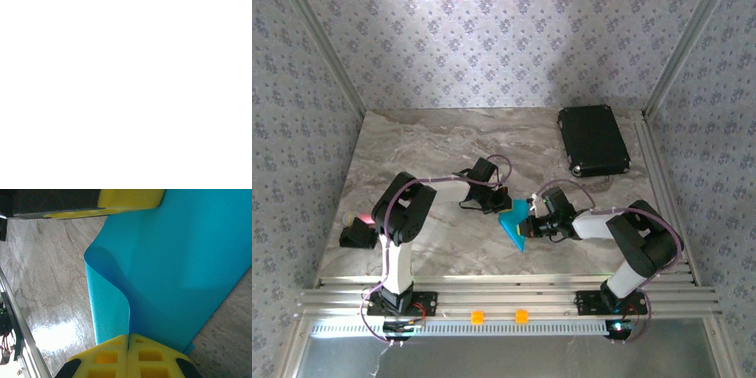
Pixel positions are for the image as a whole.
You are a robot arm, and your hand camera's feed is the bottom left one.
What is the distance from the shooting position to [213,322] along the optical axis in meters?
0.069

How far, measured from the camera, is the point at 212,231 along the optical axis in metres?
0.068

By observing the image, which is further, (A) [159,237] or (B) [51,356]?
(B) [51,356]

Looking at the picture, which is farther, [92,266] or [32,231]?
[32,231]

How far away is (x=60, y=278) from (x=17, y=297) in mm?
223

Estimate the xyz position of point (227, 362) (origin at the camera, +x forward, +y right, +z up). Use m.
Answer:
(0.065, 0.043, -0.034)

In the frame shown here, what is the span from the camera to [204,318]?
0.071 m

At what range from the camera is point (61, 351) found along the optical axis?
0.588ft

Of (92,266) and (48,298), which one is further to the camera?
(48,298)

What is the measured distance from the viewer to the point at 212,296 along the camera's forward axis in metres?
0.068

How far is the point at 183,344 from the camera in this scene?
0.255ft

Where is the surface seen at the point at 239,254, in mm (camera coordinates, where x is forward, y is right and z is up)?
(61, 45, 12)

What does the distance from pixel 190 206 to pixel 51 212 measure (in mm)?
63

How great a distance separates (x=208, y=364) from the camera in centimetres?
7.0

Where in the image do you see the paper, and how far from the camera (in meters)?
(181, 267), 0.078 meters

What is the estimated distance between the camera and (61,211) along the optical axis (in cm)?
6.2
